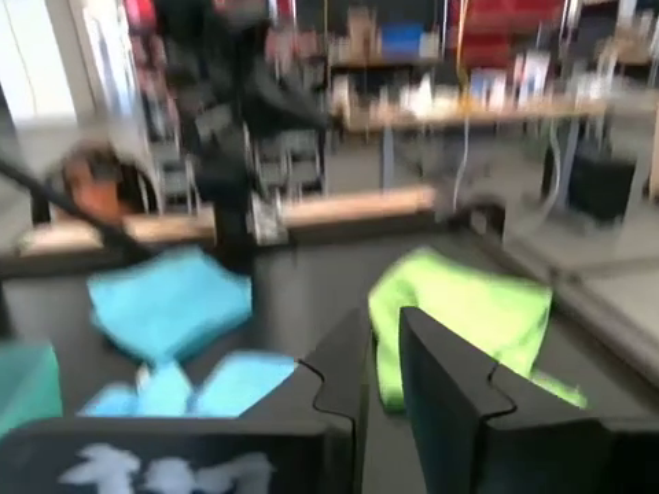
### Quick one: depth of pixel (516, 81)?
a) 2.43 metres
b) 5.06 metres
a

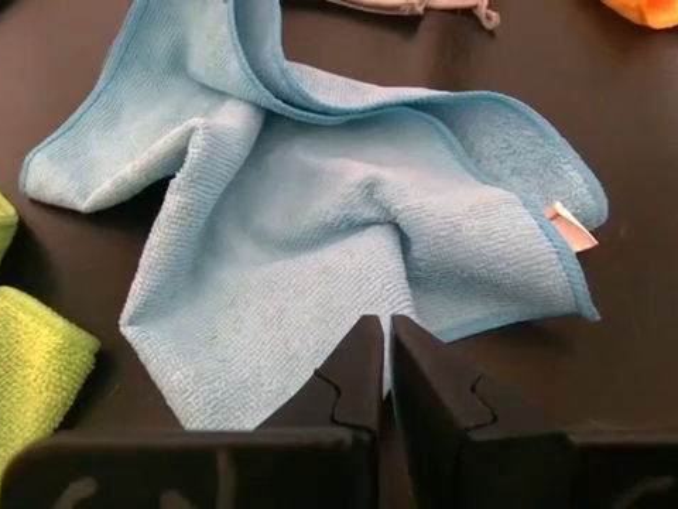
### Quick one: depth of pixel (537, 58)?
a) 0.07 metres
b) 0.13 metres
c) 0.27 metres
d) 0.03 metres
c

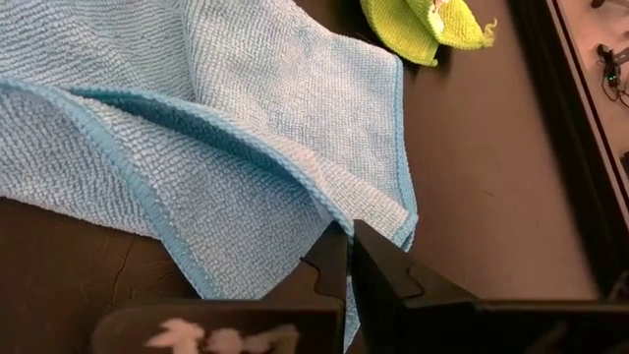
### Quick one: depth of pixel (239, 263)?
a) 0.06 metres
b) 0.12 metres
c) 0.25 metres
b

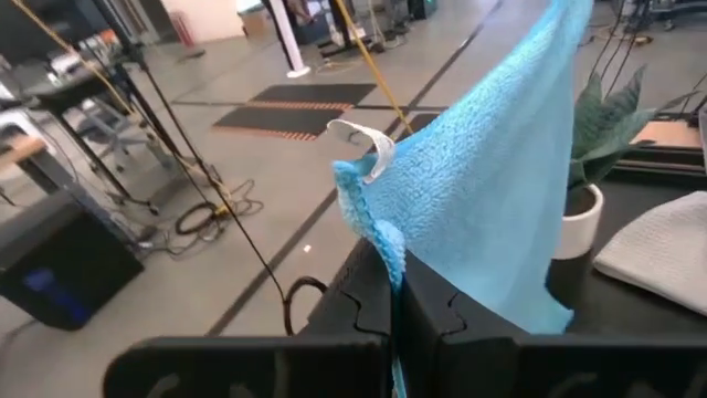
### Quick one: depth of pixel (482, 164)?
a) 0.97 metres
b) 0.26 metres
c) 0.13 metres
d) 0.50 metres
c

